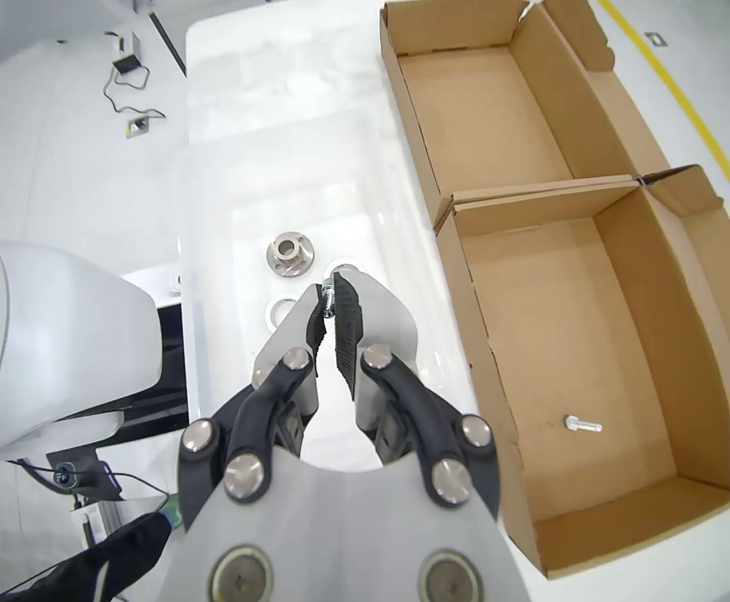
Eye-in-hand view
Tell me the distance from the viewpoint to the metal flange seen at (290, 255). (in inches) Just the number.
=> 12.0
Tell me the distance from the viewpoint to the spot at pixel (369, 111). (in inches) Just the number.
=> 15.0
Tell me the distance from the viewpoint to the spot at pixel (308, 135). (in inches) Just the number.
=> 14.8
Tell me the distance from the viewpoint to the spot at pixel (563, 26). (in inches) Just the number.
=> 15.1
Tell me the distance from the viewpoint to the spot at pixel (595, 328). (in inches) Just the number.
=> 11.6
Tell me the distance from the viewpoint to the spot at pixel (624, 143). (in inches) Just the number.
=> 11.1
